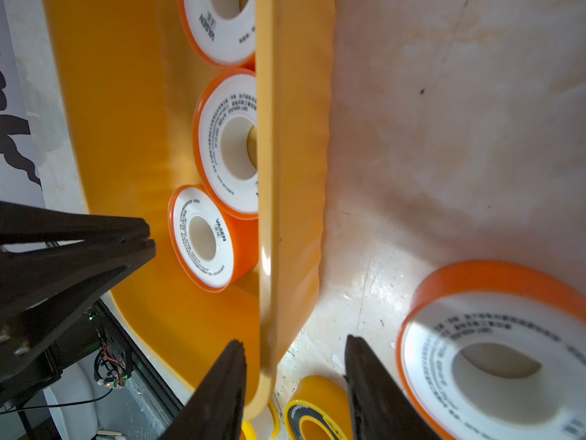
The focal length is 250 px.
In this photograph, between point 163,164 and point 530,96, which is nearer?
point 530,96

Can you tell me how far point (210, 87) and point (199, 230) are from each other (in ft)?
0.28

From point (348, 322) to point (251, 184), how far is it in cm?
9.6

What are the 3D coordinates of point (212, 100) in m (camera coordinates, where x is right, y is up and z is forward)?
(-0.045, 0.062, 0.137)

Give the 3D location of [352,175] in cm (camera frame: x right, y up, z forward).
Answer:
(3.1, 2.2, 12.7)

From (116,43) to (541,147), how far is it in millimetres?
236

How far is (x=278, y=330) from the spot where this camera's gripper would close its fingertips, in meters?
0.01

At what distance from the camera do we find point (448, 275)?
0.10m

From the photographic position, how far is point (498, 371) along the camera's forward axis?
10.7 centimetres

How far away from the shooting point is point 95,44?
0.15 meters

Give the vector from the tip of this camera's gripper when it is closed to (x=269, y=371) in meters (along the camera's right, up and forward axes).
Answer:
(-0.011, -0.008, 0.003)

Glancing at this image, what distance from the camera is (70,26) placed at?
0.14 metres

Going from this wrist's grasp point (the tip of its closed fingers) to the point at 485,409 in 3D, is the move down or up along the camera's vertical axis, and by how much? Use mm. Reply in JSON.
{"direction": "down", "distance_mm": 21}

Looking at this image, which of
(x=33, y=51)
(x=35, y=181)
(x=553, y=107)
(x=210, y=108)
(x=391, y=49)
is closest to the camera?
(x=553, y=107)

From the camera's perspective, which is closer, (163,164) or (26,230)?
(26,230)

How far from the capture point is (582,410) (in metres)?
0.08

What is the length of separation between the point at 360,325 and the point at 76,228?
0.16m

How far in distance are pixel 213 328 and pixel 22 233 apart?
0.11 meters

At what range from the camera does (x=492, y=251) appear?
101mm

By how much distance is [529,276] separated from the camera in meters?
0.09

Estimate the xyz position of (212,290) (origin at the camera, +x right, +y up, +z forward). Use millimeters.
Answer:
(-56, -45, 173)

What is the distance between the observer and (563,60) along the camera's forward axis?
0.253 ft

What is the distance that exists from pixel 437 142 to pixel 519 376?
97mm

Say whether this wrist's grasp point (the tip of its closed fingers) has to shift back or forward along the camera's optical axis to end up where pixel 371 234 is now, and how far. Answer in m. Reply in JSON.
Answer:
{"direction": "forward", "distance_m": 0.032}

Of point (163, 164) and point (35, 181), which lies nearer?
point (163, 164)

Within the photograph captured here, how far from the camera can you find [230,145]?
0.14 meters

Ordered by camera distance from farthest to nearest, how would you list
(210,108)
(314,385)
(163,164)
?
(163,164) → (314,385) → (210,108)
